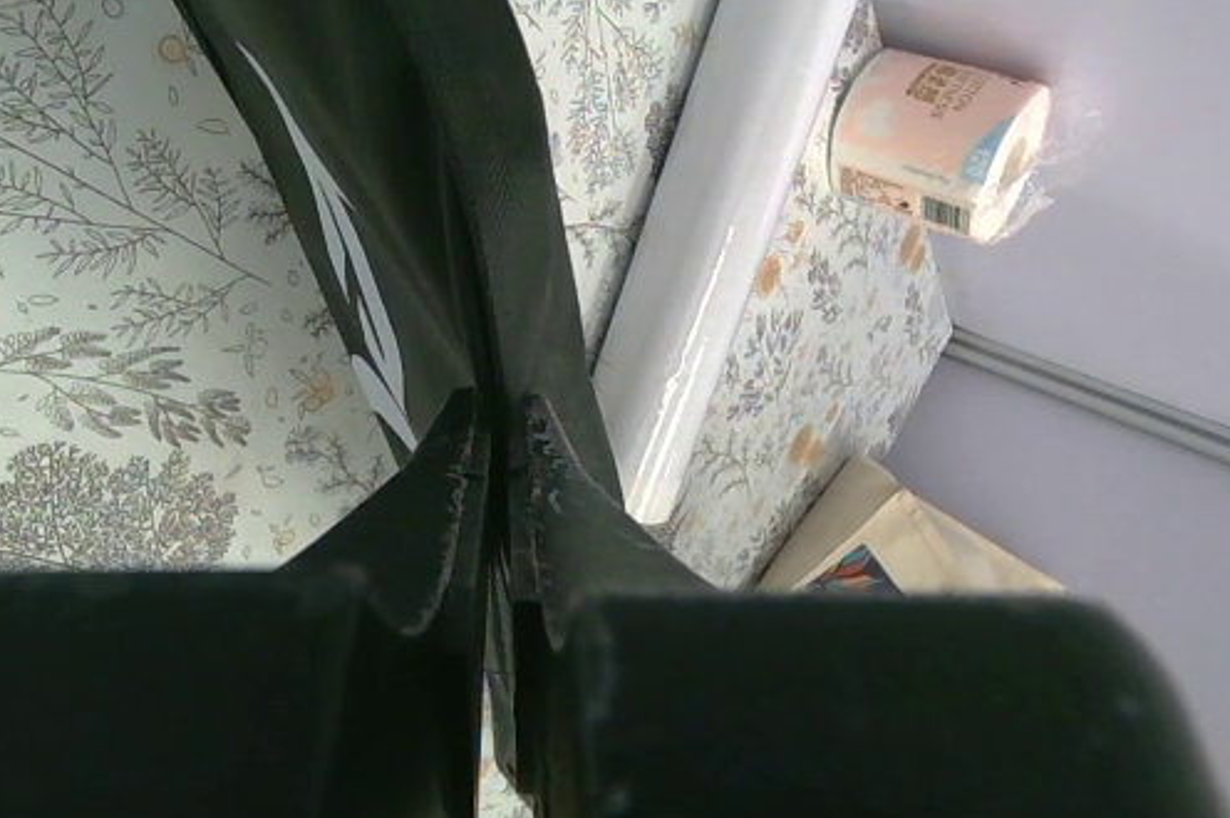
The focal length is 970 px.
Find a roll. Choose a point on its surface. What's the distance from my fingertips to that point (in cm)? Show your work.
Where the fingertips would meet: at (497, 410), depth ≈ 14.9 cm
Roll: at (938, 140), depth ≈ 61.1 cm
Forward = object depth - fingertip depth = 61.1 - 14.9 = 46.2 cm
Right of the fingertips ≈ 27.4 cm
Down from the fingertips ≈ -11.1 cm
Total distance = √(forward² + right² + down²) = √(46.2² + 27.4² + (-11.1)²) = 54.8 cm
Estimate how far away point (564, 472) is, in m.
0.106
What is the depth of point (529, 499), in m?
0.098
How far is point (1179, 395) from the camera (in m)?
0.916
